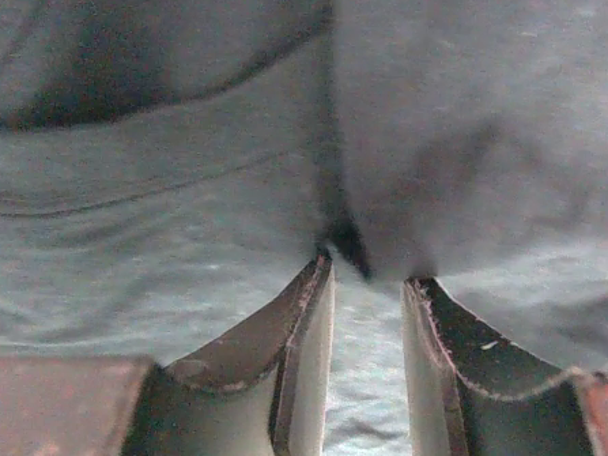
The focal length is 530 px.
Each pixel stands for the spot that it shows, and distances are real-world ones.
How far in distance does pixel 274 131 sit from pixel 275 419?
0.207 ft

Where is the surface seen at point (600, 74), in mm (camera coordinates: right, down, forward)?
(67, -35, 112)

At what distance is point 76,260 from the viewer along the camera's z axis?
126 mm

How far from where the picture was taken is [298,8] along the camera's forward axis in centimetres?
9.4

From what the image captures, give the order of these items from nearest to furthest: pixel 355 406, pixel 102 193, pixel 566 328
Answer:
pixel 102 193
pixel 566 328
pixel 355 406

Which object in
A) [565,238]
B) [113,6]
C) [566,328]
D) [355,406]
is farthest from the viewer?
[355,406]

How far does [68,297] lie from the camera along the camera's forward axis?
13.5 cm

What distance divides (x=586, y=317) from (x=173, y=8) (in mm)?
166

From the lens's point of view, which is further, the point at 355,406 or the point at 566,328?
the point at 355,406

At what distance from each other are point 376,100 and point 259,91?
0.03 metres

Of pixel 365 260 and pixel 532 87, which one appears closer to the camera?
pixel 532 87

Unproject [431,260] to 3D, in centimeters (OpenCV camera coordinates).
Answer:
(3.2, 0.8, 13.0)

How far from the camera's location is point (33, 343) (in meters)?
0.14

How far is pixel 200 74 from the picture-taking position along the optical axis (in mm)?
101

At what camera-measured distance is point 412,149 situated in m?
0.12

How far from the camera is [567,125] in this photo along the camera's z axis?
4.83 inches

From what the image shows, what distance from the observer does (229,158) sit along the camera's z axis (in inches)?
4.62

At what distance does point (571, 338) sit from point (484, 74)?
0.389 feet

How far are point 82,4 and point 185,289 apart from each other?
8.0 centimetres

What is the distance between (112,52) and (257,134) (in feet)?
0.10

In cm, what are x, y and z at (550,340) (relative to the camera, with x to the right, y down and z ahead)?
(8.8, 4.1, 18.4)

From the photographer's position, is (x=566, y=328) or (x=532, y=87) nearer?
(x=532, y=87)

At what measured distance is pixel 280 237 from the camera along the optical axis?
0.14 m
